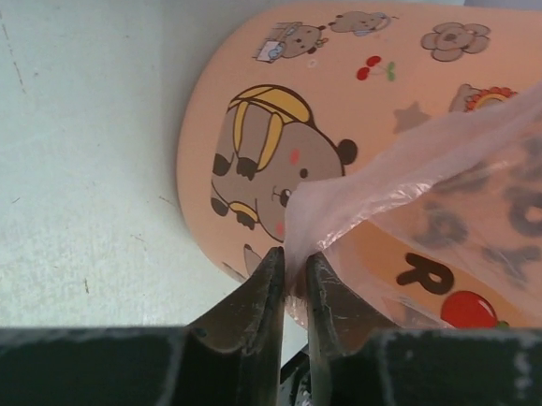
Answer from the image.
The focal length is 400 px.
- the point at [260, 22] camera distance: 0.232m
- the point at [80, 178] camera distance: 0.205m
- the point at [58, 188] camera distance: 0.199m
- the point at [226, 309] camera distance: 0.089m
